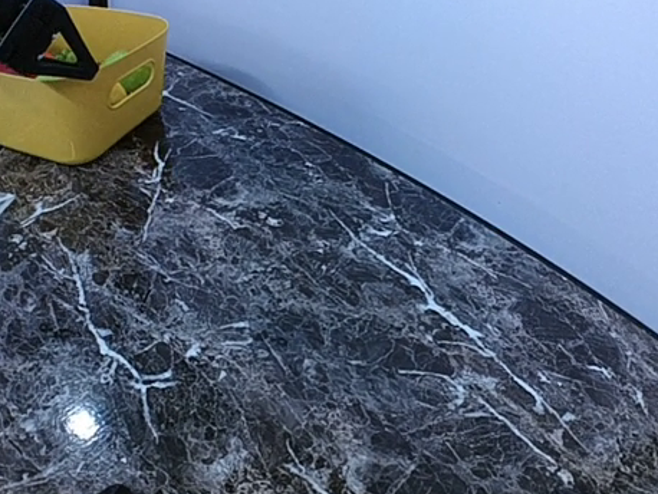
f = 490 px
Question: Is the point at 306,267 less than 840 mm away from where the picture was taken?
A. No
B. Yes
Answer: B

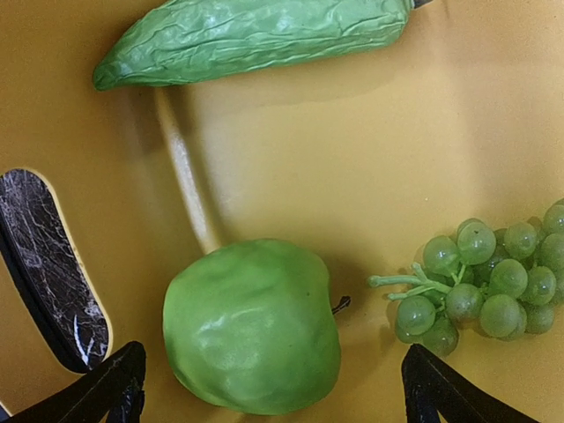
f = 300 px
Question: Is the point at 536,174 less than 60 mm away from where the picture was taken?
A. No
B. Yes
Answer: A

